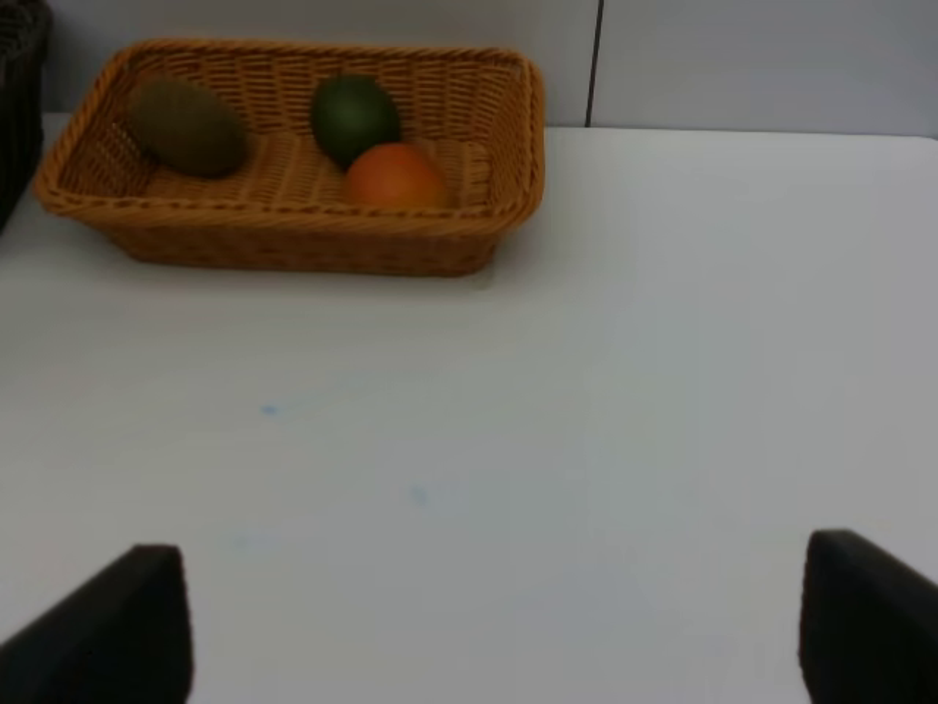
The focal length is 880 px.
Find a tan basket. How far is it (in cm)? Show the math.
Position in the image: (295, 236)
Edges: (50, 149), (543, 165)
Size in pixels = √((543 - 50)² + (165 - 149)²) = 493 px
True size ≈ 29.7 cm
Distance = focal length · true size / size in pixels = 880 · 29.7 / 493 = 53.0 cm
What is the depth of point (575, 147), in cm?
65.8
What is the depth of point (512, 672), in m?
0.383
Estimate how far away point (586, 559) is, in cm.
42.0
